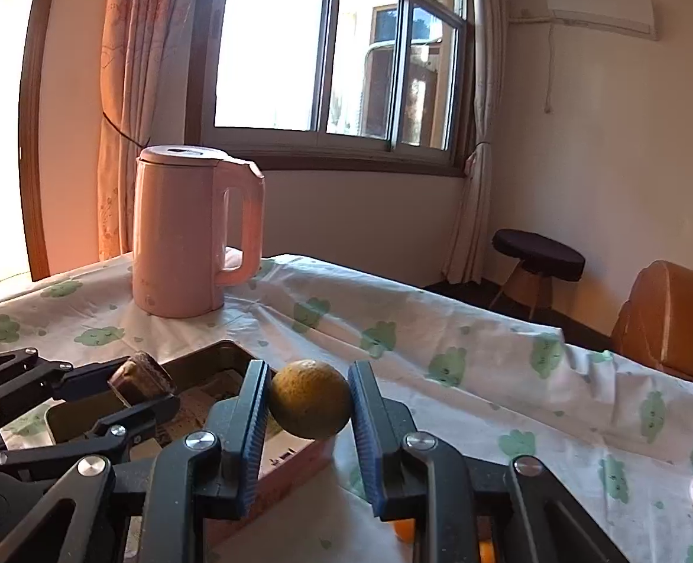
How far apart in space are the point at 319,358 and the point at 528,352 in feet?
0.821

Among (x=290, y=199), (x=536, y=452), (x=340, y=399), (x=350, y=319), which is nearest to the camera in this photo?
(x=340, y=399)

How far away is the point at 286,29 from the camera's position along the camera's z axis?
47.05 inches

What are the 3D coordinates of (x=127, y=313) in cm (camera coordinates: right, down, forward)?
(-29.5, 4.4, 42.6)

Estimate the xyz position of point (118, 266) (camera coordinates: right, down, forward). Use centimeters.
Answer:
(-36.0, -2.3, 49.4)

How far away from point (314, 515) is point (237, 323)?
0.919 ft

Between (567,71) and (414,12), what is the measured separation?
1.145 metres

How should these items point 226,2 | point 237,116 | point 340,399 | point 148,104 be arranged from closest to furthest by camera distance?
point 340,399, point 148,104, point 226,2, point 237,116

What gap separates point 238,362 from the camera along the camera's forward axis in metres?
0.343

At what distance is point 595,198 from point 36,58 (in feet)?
9.163

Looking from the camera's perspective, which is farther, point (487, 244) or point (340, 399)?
point (487, 244)

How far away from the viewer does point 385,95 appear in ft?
5.630

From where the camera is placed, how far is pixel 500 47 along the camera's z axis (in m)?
1.853

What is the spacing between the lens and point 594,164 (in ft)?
6.097

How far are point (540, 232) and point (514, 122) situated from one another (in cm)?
78.0

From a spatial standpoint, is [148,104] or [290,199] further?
[290,199]

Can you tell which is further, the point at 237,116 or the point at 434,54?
the point at 434,54

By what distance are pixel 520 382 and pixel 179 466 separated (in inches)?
15.69

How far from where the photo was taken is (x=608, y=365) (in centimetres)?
35.9

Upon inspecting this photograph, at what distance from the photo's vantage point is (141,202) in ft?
1.311

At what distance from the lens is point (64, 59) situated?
0.630m

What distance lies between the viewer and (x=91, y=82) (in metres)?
0.713

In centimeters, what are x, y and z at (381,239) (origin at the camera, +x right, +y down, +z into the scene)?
(18.3, -21.7, 189.2)
